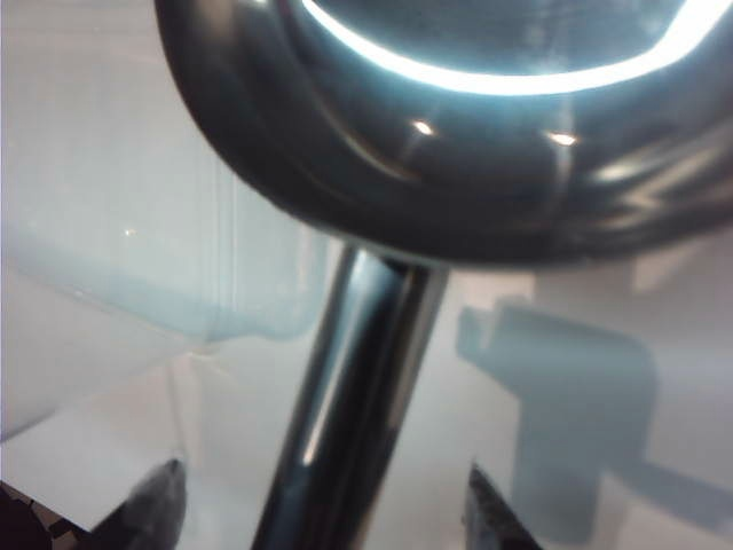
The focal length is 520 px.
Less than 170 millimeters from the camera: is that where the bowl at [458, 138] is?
Yes.
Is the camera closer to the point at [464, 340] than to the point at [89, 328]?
Yes.
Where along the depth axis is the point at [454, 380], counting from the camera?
About 139 millimeters.
